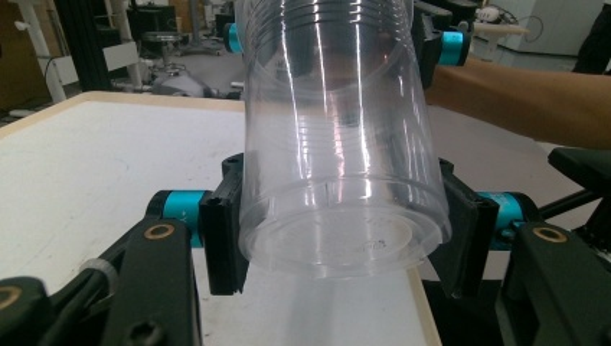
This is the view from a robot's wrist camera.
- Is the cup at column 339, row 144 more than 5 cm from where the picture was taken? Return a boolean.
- true
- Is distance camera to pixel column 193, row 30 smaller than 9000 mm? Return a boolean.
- true
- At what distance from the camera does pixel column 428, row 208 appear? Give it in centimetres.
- Depth: 7.7 cm.
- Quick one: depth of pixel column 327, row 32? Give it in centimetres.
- The depth is 8.6 cm.
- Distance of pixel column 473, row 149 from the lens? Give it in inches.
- The camera is 80.3 in from pixel column 473, row 149.
